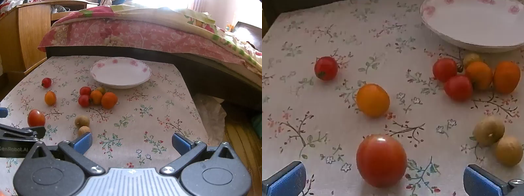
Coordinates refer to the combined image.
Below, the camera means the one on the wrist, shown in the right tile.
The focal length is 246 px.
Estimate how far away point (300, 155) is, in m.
0.230
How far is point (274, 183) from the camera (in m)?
0.102
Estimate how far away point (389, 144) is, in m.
0.187
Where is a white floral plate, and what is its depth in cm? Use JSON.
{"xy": [479, 19], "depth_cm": 35.3}
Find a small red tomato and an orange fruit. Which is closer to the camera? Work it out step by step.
Small red tomato: pixel (325, 67), depth ≈ 28.6 cm
Orange fruit: pixel (373, 100), depth ≈ 24.2 cm
Comparison: 24.2 < 28.6
Closer: orange fruit
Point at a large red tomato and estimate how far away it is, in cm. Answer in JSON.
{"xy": [381, 160], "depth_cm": 18.1}
